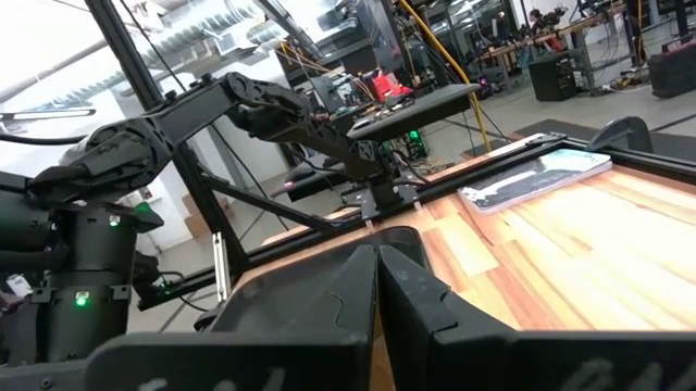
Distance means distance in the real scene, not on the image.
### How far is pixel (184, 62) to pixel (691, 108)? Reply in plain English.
Pixel (691, 108) lies at a distance from pixel (184, 62) of about 201.1 inches.

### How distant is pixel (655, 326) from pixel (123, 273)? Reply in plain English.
The Euclidean distance from pixel (123, 273) to pixel (655, 326) measures 16.8 inches.

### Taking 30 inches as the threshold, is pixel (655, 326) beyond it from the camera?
no

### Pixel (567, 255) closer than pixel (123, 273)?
no

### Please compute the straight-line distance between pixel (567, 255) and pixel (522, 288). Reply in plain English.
The segment joining pixel (567, 255) and pixel (522, 288) has a length of 2.8 inches.

